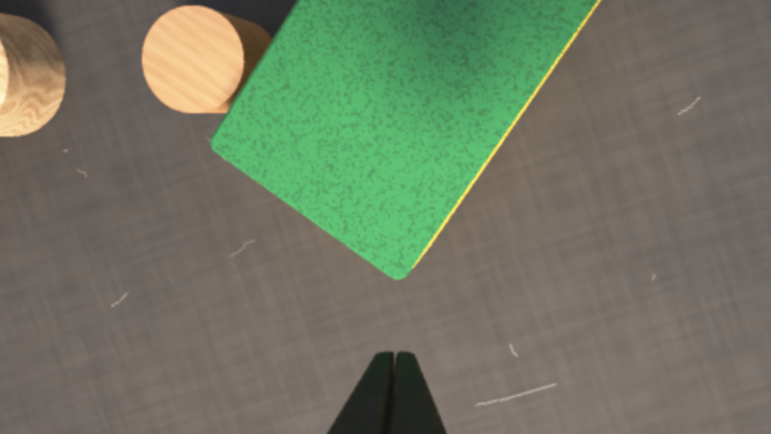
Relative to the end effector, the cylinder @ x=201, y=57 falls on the left.
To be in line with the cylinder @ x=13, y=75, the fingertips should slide 11.0 centimeters left.
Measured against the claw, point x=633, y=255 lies right.
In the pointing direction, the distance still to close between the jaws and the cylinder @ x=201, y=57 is 8.3 centimeters.
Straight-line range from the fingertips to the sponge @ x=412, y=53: 7.8 centimeters.
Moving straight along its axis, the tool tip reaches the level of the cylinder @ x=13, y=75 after 9.3 centimeters.
